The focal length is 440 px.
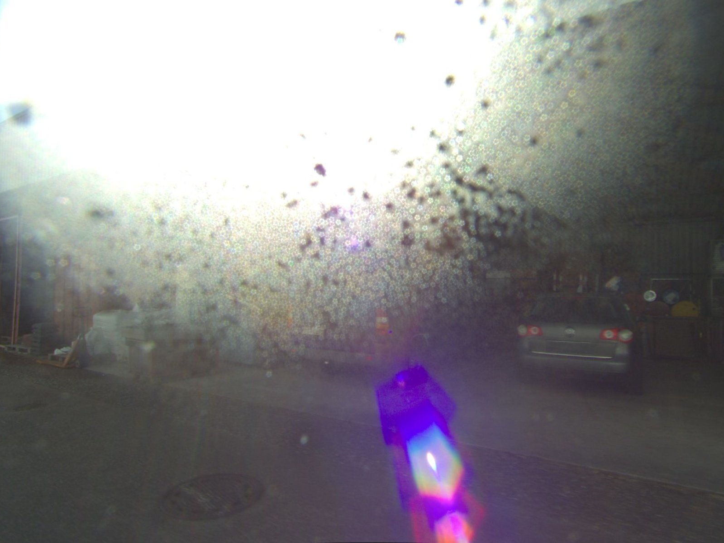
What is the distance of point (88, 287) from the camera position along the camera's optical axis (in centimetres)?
1065

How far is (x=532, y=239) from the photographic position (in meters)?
18.0

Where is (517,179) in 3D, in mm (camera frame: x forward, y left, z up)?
(12821, -4513, 2553)

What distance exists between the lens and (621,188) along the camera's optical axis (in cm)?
1296

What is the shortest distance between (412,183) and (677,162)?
6.91 metres

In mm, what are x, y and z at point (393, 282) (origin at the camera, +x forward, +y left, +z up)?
(6552, -466, -155)

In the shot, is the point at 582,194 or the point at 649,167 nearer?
the point at 649,167

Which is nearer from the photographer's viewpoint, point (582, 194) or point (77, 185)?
point (582, 194)

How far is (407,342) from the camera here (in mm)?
6834

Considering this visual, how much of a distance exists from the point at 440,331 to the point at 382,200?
8842mm

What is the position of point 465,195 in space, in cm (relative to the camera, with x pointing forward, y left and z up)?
(1474, -344, 243)

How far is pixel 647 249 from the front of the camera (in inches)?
619

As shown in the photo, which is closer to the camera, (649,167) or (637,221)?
(649,167)

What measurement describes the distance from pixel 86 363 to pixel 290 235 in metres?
14.8

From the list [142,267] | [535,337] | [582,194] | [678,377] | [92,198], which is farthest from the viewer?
[92,198]

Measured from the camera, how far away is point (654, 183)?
40.6ft

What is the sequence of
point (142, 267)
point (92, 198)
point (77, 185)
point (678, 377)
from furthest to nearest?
point (92, 198) > point (77, 185) > point (142, 267) > point (678, 377)

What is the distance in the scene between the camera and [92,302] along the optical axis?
10.6 metres

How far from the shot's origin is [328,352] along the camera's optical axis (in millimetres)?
6716

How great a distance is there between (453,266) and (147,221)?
18.4 m

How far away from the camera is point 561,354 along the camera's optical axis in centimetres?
618

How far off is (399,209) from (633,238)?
28.2ft

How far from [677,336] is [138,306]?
1243 centimetres
